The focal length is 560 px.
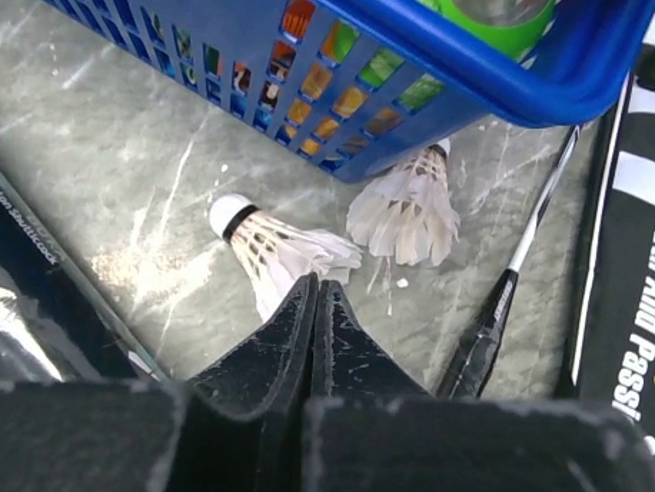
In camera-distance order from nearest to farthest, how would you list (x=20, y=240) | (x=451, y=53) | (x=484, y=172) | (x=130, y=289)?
(x=451, y=53) < (x=20, y=240) < (x=130, y=289) < (x=484, y=172)

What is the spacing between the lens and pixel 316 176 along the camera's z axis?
1.129 feet

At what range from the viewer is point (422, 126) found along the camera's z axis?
0.21 metres

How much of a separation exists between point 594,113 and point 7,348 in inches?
9.54

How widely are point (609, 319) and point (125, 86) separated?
0.32 metres

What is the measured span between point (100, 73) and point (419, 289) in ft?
0.76

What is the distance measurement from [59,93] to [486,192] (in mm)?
269

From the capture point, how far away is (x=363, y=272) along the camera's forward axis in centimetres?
34.0

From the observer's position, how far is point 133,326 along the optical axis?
30.9 cm

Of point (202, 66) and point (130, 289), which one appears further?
point (130, 289)

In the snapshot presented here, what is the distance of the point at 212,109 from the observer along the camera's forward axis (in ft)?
1.11

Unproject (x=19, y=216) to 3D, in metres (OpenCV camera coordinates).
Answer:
(-0.142, -0.014, 0.261)

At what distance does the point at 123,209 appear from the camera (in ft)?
1.04

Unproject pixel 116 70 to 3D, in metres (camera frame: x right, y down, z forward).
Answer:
(-0.125, -0.104, 0.330)

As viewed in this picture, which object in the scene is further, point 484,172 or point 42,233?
point 484,172

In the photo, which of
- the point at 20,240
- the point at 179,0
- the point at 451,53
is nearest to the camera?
the point at 451,53

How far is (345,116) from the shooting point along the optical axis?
0.24 meters

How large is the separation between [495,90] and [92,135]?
252 millimetres

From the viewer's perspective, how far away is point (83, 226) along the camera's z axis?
31.2 centimetres

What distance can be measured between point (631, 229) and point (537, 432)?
36.6cm

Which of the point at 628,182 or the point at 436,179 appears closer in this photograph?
the point at 436,179

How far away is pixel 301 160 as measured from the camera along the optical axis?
34.4cm

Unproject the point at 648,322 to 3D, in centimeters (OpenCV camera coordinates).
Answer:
(19.5, 4.6, 33.3)
